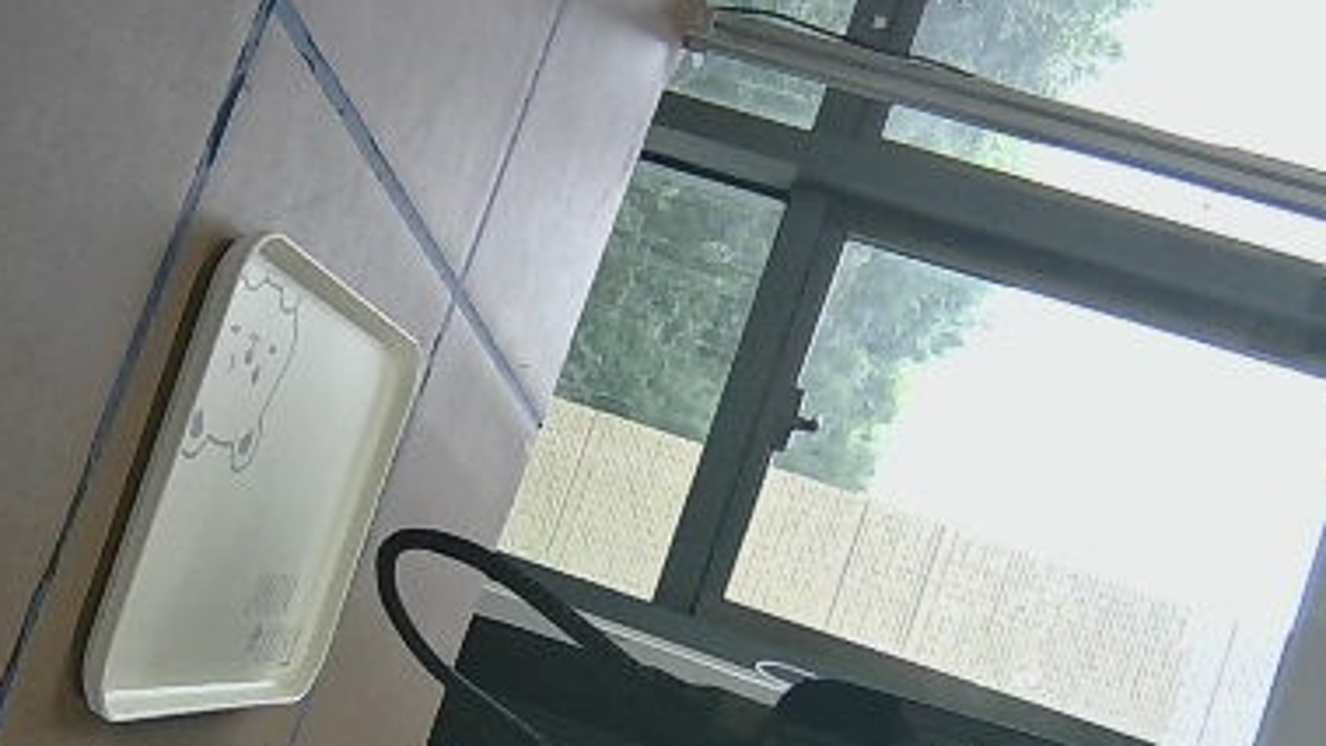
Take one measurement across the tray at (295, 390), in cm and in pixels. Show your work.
True size: about 22.5 cm
Opposite edges: (185, 712), (333, 277)
Size in pixels = sqrt((333 - 185)^2 + (712 - 277)^2) = 459 px
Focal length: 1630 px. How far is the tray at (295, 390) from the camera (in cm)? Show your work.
Distance = focal length * true size / size in pixels = 1630 * 22.5 / 459 = 79.9 cm
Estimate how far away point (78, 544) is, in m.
0.640
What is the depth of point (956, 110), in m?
1.388
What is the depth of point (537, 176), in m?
1.136
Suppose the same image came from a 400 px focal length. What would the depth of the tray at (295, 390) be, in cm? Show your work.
Distance = focal length * true size / size in pixels = 400 * 22.5 / 459 = 19.6 cm
